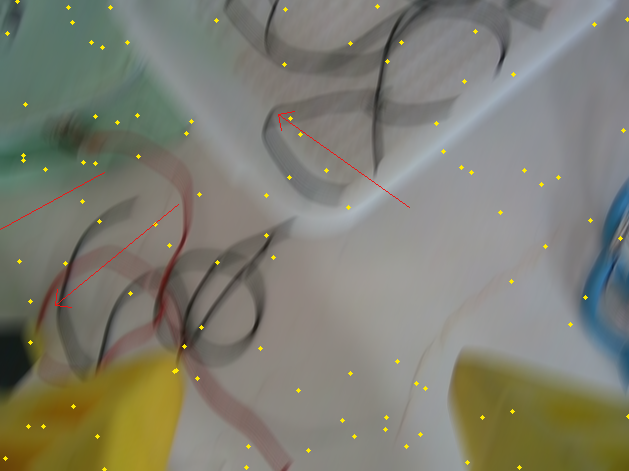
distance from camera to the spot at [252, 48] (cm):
35
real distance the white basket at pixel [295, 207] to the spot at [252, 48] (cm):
22
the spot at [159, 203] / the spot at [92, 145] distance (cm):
7
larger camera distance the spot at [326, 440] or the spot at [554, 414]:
spot at [326, 440]
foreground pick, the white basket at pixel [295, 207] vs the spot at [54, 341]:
white basket at pixel [295, 207]
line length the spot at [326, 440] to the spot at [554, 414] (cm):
24
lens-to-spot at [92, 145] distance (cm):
31
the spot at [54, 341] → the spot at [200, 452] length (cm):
17
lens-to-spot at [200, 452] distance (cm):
30
